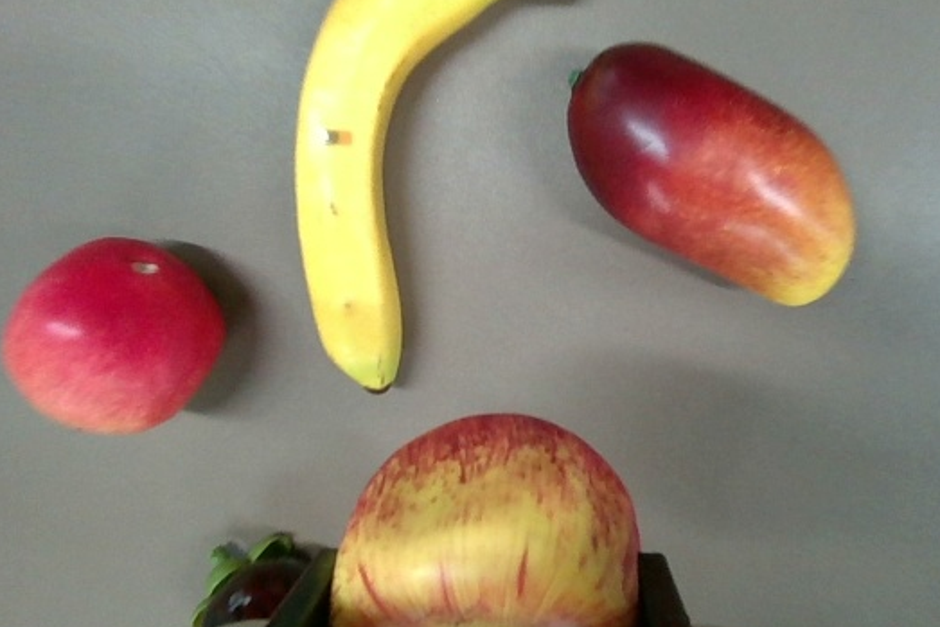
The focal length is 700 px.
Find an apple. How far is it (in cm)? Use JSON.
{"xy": [486, 591], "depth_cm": 12.1}
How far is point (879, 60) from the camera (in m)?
0.273
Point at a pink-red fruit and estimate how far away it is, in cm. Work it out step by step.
Location: (114, 335)
Endpoints: (42, 411), (187, 266)
Apparent size = sqrt((187 - 42)^2 + (411 - 266)^2) = 205 px
Real size: about 7.8 cm
Depth = focal length * real size / apparent size = 700 * 7.8 / 205 = 26.6 cm
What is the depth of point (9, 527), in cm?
35.6
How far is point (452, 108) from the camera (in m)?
0.291
